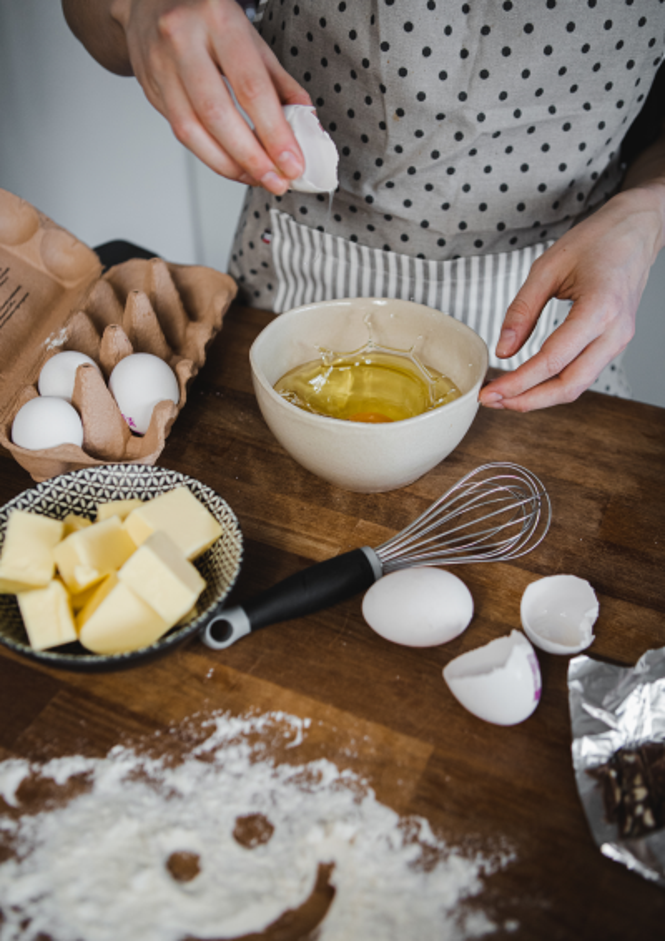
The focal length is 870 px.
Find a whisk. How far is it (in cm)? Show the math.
Position in the image: (429, 541)
Opposite edges: (203, 637), (546, 491)
Apparent size = √((546 - 203)² + (637 - 491)²) = 373 px
Physical size ≈ 21.8 cm
Depth = focal length · physical size / apparent size = 870 · 21.8 / 373 = 50.8 cm
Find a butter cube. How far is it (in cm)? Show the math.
Position in the image: (175, 522)
Opposite edges: (130, 514), (220, 531)
Apparent size = √((220 - 130)² + (531 - 514)²) = 92 px
Physical size ≈ 4.6 cm
Depth = focal length · physical size / apparent size = 870 · 4.6 / 92 = 43.5 cm
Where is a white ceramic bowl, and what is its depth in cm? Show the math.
Position in the image: (363, 439)
Opposite edges: (255, 383), (477, 398)
Apparent size = √((477 - 255)² + (398 - 383)²) = 223 px
Physical size ≈ 12.9 cm
Depth = focal length · physical size / apparent size = 870 · 12.9 / 223 = 50.3 cm
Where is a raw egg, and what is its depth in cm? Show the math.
Position in the image: (418, 607)
Opposite edges: (363, 607), (472, 605)
Apparent size = √((472 - 363)² + (607 - 605)²) = 109 px
Physical size ≈ 5.6 cm
Depth = focal length · physical size / apparent size = 870 · 5.6 / 109 = 44.7 cm
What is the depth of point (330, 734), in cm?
42.0
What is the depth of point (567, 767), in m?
0.41
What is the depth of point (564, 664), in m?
0.45
